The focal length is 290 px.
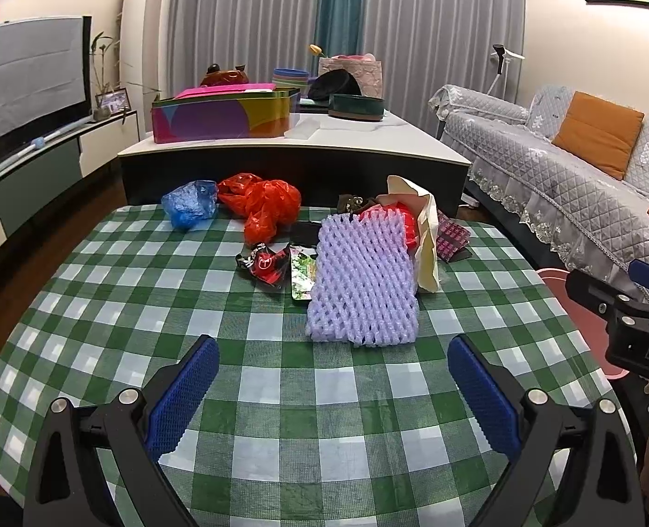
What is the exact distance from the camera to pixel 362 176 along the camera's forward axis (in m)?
0.41

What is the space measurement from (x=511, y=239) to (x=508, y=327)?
97.8 cm

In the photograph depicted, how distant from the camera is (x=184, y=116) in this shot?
381mm

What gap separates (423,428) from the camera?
176mm

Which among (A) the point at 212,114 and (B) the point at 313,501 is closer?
(B) the point at 313,501

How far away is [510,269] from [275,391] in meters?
0.33

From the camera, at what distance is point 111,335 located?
0.22 meters

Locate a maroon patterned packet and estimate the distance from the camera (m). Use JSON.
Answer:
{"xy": [451, 235], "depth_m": 0.353}

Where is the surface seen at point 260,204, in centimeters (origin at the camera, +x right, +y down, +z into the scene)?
(-7.8, -7.2, 34.0)

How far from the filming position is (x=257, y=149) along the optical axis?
0.39 meters

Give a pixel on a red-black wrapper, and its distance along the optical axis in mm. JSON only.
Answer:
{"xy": [267, 263], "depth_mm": 290}

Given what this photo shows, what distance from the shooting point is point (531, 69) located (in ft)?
4.77

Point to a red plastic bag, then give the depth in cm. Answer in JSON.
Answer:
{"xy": [265, 205], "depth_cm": 33.5}

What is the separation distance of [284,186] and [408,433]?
11.69 inches

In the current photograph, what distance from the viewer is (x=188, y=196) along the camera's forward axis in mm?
362

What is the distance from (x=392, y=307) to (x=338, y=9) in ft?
7.16

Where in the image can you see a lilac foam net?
(365,282)

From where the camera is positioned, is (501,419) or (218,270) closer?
(501,419)

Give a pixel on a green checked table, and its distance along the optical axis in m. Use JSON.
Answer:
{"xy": [288, 418], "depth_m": 0.182}

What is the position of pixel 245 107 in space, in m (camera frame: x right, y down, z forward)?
(-0.122, -0.235, 0.380)

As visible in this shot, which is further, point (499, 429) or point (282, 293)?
point (282, 293)

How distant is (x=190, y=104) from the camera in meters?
0.37

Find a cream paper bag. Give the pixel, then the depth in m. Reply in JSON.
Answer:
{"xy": [426, 235], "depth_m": 0.258}
